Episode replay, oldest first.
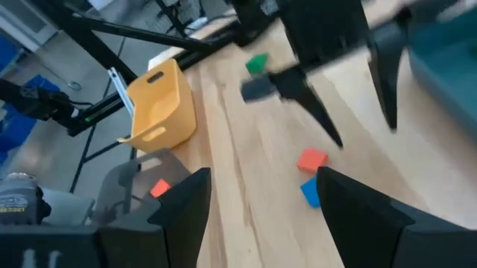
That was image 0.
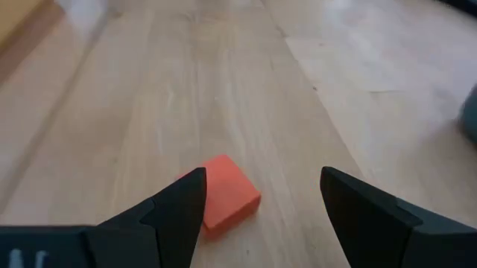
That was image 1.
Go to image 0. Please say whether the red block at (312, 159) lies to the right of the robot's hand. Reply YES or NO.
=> YES.
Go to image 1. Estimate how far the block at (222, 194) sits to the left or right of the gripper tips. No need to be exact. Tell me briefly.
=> 18 mm to the left or so.
